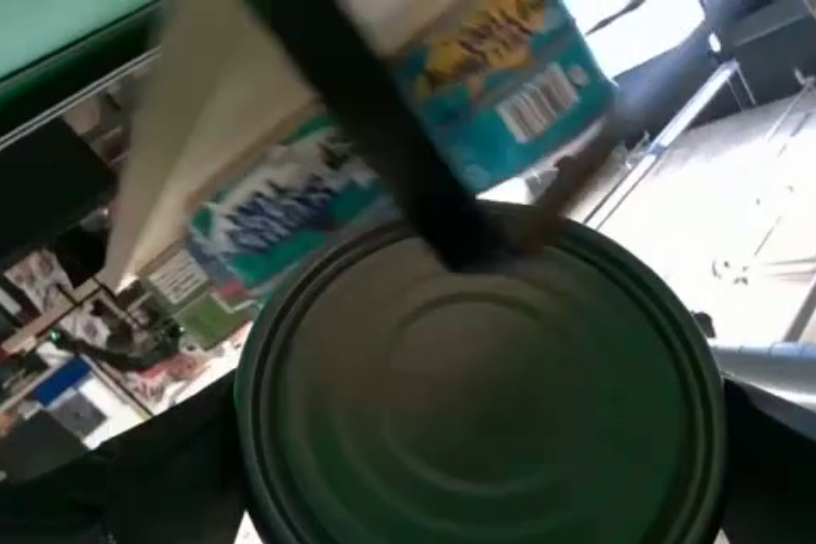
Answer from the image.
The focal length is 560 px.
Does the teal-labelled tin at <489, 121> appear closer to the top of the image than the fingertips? Yes.
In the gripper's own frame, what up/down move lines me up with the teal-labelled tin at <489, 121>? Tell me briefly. Move 4.8cm up.
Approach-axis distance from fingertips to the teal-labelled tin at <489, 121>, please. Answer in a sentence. Measured along the approach axis, the fingertips are short of the teal-labelled tin at <489, 121> by 12.4cm.
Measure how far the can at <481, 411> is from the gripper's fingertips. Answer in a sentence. The gap from the gripper tips to the can at <481, 411> is around 1.3cm.
